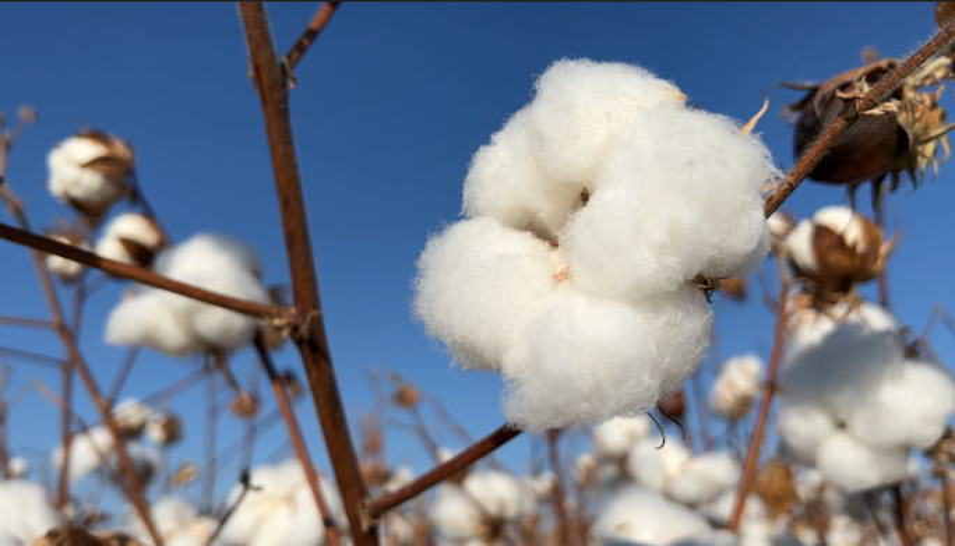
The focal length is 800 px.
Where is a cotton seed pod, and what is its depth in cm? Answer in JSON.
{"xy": [859, 138], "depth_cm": 23.7}
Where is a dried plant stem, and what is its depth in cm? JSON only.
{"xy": [763, 402], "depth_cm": 37.3}
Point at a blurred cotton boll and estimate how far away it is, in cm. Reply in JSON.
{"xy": [187, 313], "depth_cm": 37.7}
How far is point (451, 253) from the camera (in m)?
0.190
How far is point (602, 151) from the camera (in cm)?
17.9
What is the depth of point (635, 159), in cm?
16.8
